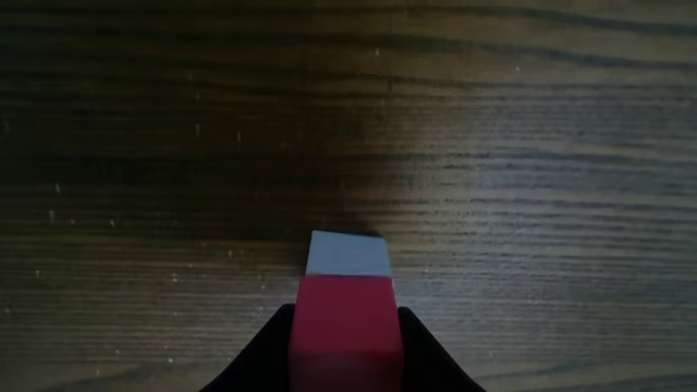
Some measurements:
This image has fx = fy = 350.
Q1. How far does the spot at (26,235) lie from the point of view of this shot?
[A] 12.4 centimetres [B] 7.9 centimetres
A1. [A]

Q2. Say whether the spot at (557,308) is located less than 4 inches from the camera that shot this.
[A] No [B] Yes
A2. [A]

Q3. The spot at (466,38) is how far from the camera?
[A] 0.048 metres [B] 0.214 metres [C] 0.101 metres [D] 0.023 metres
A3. [C]

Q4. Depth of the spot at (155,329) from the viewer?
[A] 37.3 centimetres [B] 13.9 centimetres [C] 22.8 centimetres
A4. [B]

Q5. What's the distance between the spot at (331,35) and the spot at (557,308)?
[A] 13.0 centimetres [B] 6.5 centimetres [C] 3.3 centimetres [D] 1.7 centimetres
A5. [A]

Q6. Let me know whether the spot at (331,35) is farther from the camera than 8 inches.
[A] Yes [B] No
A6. [B]

